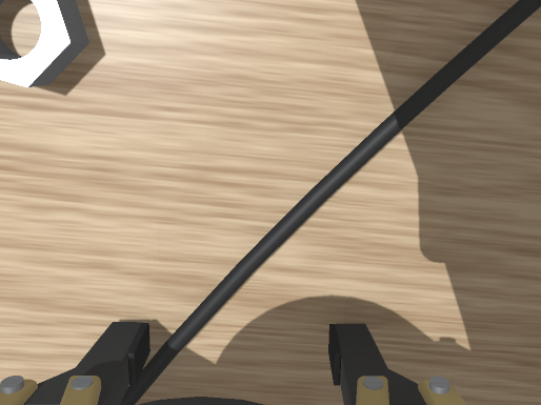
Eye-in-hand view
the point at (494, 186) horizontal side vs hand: right
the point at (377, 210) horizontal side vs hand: right
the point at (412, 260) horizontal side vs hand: right
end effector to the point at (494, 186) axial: 6 mm
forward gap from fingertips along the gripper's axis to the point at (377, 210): 5 mm
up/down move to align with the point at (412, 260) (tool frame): up 21 mm
